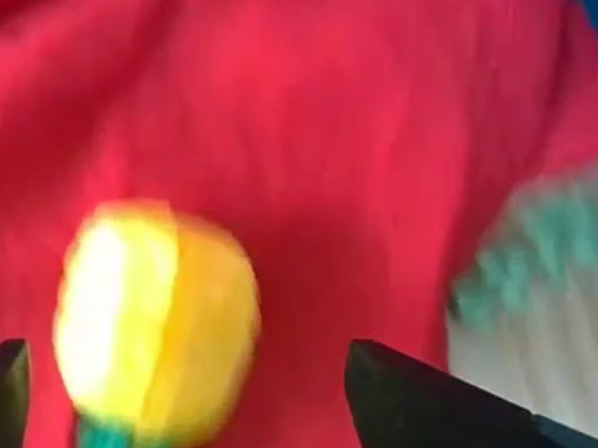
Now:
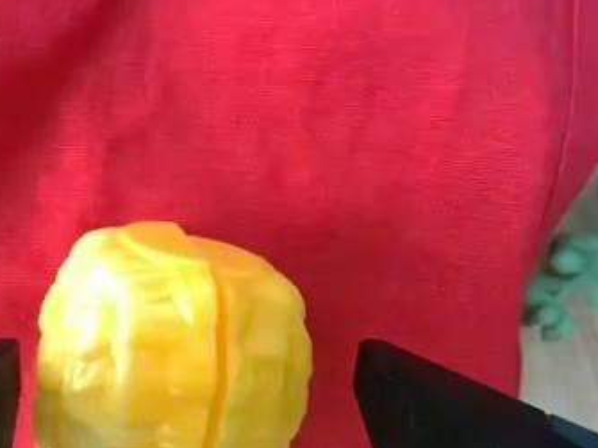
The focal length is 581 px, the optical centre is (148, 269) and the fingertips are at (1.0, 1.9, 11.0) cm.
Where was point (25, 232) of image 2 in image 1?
[69, 207]
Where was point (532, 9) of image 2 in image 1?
[463, 76]
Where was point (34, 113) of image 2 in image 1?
[82, 127]
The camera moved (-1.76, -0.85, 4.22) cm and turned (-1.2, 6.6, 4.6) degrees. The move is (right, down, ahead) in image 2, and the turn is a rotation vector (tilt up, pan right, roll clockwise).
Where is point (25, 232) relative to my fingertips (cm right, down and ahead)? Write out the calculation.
In image 1: (69, 207)
Lens distortion: small
Corrected for the turn = (69, 207) rotated by (1.2, -6.6, -4.6) degrees = (-6, 203)
Shift in x = -6 - 25 = -31 px
Pixels from centre = -6 - 148 = -154 px
Depth = (focal length * move right - pixels from centre * move ahead) / shift = (581 * (-1.76) - (-154) * 4.22) / (-31) = (-1022.56 - (-649.88)) / (-31) = -372.68 / (-31) = 12.0 cm
Right of the camera = (x - centre x) * depth / focal length = (25 - 148) * 12.0 / 581 = -2.5 cm
Down from the camera = (y - centre y) * depth / focal length = (232 - 269) * 12.0 / 581 = -0.8 cm
From the fingertips = (right, down, depth) - fingertips = (-2.5, -0.8, 12.0) - (1.0, 1.9, 11.0) = (-3.5, -2.7, 1.0) cm
Between the fingers? no
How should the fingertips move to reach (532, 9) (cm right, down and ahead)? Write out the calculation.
In image 1: (463, 76)
Lens distortion: small
Corrected for the turn = (463, 76) rotated by (1.2, -6.6, -4.6) degrees = (367, 52)
Shift in x = 367 - 532 = -165 px
Pixels from centre = 367 - 148 = 219 px
Depth = (focal length * move right - pixels from centre * move ahead) / shift = (581 * (-1.76) - 219 * 4.22) / (-165) = (-1022.56 - 924.18) / (-165) = -1946.74 / (-165) = 11.8 cm
Right of the camera = (x - centre x) * depth / focal length = (532 - 148) * 11.8 / 581 = 7.8 cm
Down from the camera = (y - centre y) * depth / focal length = (9 - 269) * 11.8 / 581 = -5.3 cm
From the fingertips = (right, down, depth) - fingertips = (7.8, -5.3, 11.8) - (1.0, 1.9, 11.0) = (6.8, -7.2, 0.8) cm
Between the fingers? no
